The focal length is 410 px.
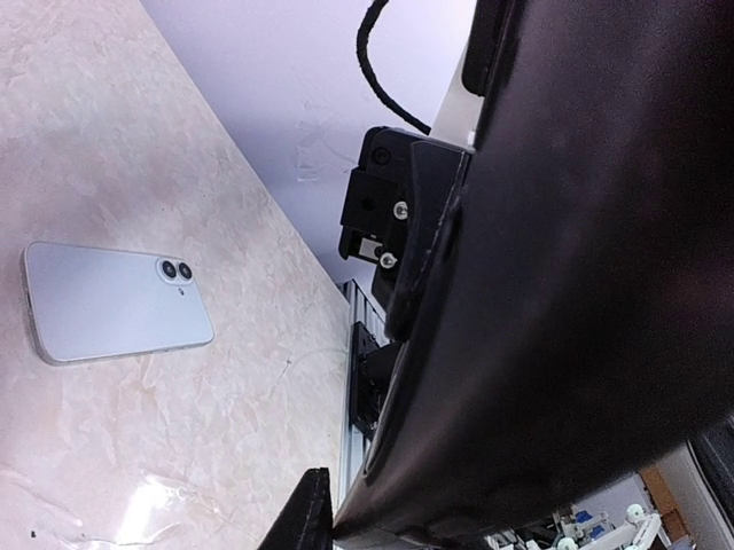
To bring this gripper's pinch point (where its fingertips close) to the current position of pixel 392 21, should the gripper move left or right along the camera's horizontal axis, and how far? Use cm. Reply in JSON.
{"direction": "right", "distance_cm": 3.4}

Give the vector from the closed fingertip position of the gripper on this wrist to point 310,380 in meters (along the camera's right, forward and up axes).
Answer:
(-0.061, 0.314, -0.058)

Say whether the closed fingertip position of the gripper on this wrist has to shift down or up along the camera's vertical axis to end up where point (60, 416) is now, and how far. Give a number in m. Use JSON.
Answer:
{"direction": "down", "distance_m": 0.018}

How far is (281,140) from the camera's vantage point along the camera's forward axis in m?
0.585

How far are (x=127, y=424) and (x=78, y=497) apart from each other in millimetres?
56

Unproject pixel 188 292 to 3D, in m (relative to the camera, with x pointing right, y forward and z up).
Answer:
(-0.135, 0.286, -0.013)

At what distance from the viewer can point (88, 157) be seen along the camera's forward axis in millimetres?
245

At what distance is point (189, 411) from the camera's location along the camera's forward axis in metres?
0.237

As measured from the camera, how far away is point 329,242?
67.5 cm

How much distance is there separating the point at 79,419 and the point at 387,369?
0.387 m

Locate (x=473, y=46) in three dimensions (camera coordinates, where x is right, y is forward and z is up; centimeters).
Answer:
(3.7, 12.3, 8.0)

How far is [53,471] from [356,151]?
0.562m

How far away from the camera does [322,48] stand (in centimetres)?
52.0

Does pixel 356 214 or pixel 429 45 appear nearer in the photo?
pixel 356 214

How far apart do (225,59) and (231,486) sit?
0.550 m

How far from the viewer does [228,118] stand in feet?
1.821

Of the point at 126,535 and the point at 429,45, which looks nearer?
the point at 126,535

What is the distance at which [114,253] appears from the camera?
9.08 inches

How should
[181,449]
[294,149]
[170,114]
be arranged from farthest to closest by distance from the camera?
[294,149] → [170,114] → [181,449]

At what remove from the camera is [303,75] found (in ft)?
1.764

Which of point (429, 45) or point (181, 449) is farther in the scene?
point (429, 45)

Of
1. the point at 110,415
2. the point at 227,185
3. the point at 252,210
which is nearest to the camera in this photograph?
the point at 110,415

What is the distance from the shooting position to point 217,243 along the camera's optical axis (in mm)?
370

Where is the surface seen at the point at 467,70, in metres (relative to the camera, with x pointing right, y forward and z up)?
(0.036, 0.131, 0.074)

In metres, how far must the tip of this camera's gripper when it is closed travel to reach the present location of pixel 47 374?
0.172

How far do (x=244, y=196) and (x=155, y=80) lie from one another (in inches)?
7.16

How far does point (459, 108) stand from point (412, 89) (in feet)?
1.491
